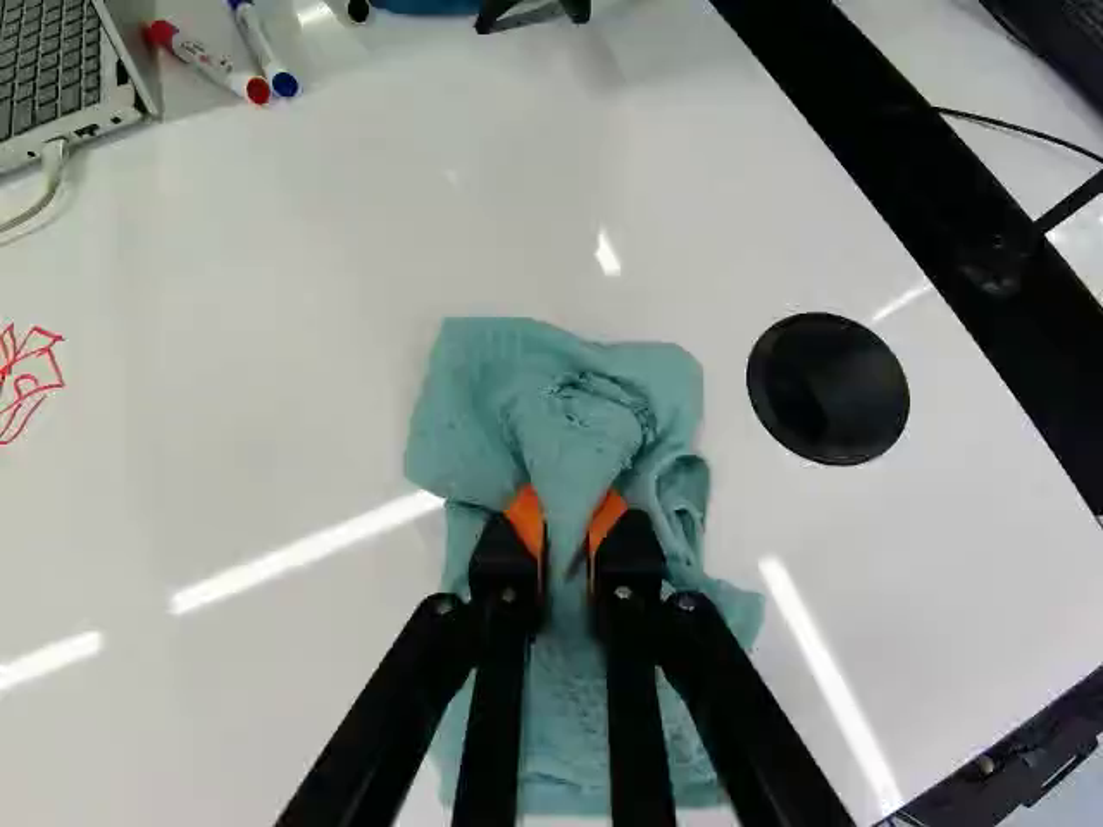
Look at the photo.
(1) Does the black round disc @ (829, 388) measure less than 4 cm from side to side?
a: No
b: Yes
Solution: a
(2) What's farther from the viewpoint: the red marker @ (207, 61) or the black round disc @ (829, 388)?
a: the black round disc
b: the red marker
Solution: b
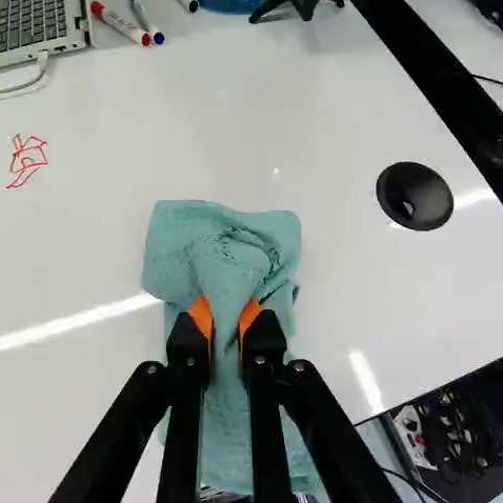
(3) What's farther from the viewpoint: the red line-drawn scrawl @ (27, 160) or the laptop @ (42, 24)?
a: the red line-drawn scrawl
b: the laptop
Solution: b
